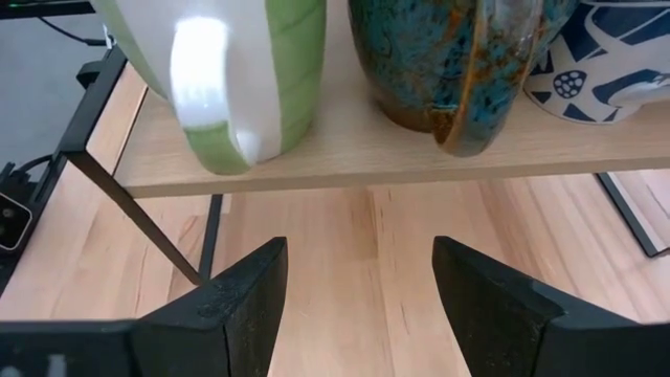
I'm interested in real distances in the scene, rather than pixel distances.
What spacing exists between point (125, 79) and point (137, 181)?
0.075 meters

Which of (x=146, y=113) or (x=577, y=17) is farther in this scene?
(x=146, y=113)

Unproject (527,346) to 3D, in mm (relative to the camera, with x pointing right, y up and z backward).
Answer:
(37, -29, -64)

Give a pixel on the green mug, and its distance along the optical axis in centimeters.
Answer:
[242,73], 12.0 centimeters

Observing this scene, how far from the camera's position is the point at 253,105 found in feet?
0.442

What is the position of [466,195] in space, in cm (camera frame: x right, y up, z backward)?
(13.5, -0.5, -34.1)

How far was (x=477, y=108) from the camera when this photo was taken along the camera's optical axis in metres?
0.094

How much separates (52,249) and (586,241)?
0.497 m

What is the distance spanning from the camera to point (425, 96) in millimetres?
156

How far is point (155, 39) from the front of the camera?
109mm

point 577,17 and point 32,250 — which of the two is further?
point 32,250

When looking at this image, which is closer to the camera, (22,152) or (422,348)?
(422,348)

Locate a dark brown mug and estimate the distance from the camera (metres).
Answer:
(440,63), 0.136 metres

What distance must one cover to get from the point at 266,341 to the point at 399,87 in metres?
0.124

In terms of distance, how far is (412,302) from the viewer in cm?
28.3

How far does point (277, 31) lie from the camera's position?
119 mm

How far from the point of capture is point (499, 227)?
1.047 ft

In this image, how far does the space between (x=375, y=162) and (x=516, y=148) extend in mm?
79

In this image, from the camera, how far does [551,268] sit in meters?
0.295
